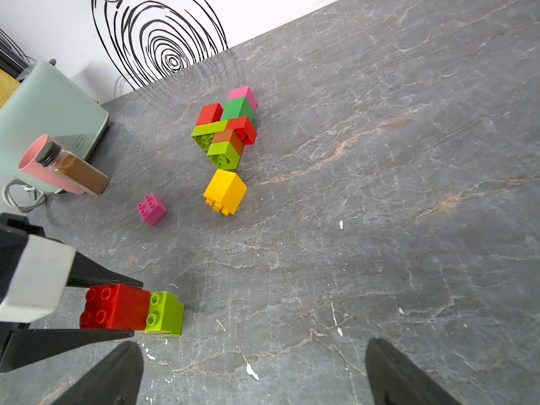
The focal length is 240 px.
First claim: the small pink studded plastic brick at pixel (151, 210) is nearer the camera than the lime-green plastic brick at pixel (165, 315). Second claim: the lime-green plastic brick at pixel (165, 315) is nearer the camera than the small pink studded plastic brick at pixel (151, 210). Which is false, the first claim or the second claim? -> the first claim
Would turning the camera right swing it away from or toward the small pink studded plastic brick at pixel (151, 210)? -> away from
